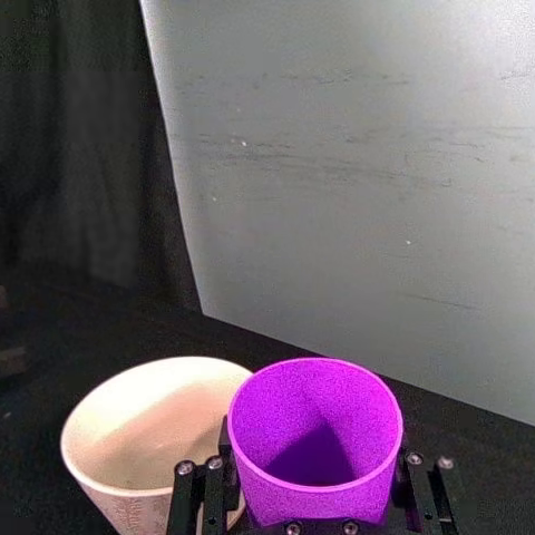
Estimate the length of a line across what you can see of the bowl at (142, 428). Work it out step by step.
Real span ≈ 12.3 cm
Edges: (97, 506), (193, 357)
Span in pixels = √((193 - 97)² + (506 - 357)²) = 177 px
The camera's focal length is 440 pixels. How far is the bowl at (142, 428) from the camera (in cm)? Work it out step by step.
Depth = focal length · real span / span in pixels = 440 · 12.3 / 177 = 30.6 cm
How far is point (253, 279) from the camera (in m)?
0.918
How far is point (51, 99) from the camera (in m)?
0.780
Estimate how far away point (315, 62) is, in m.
0.687
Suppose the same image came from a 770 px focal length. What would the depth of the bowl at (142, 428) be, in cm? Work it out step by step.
Depth = focal length · real span / span in pixels = 770 · 12.3 / 177 = 53.5 cm
